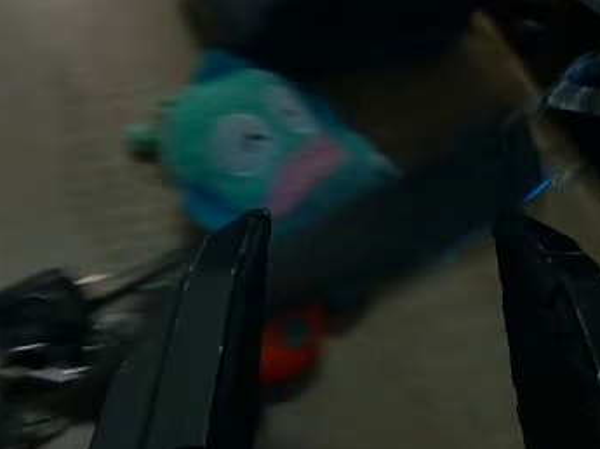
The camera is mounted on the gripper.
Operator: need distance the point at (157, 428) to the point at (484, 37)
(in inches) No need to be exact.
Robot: around 15in
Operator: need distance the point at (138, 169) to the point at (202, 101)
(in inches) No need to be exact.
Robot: around 2in
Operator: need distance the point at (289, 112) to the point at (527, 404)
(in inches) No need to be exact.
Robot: around 8in
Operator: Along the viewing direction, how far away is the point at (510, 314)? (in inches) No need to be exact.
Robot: around 4in
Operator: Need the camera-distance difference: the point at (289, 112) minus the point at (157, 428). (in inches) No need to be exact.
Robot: around 8in
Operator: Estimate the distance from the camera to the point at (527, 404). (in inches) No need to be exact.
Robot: around 4in
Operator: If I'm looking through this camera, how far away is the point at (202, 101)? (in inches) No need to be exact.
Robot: around 11in
